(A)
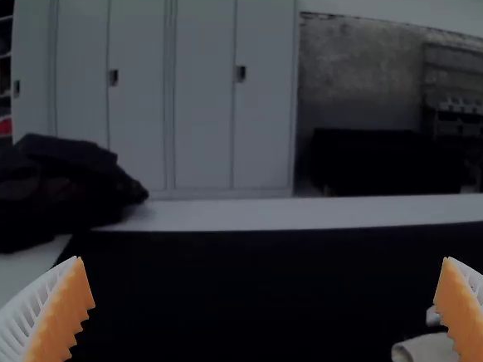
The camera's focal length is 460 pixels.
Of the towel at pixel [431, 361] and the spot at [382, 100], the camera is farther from the spot at [382, 100].
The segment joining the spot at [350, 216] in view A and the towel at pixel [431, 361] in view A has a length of 0.58 meters.
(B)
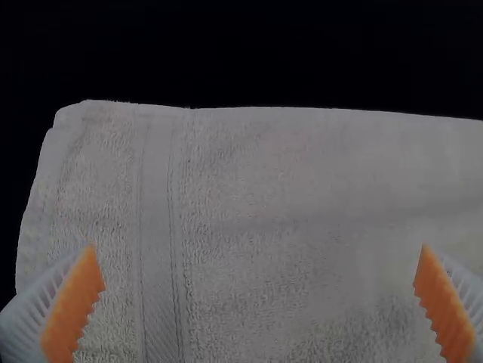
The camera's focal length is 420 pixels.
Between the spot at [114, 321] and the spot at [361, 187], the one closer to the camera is the spot at [114, 321].
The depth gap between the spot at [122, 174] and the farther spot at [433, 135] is 0.07 meters.
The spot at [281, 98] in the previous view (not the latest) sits 3.46 meters from the camera.
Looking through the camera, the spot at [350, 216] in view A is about 1.01 meters away.
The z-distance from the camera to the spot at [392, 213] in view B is 0.24 meters.
